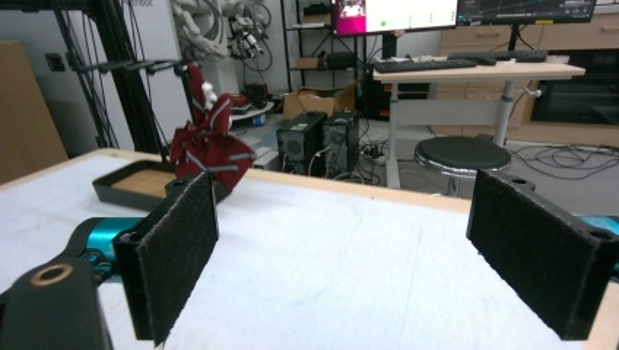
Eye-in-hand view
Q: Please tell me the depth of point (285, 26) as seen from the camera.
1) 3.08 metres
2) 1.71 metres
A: 1
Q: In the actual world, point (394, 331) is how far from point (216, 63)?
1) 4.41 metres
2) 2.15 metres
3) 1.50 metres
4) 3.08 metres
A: 4
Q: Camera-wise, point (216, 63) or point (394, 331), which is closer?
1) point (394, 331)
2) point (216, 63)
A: 1
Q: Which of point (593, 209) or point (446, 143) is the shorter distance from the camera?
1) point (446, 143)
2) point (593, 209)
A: 1
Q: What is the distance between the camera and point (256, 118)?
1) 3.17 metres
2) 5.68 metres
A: 1
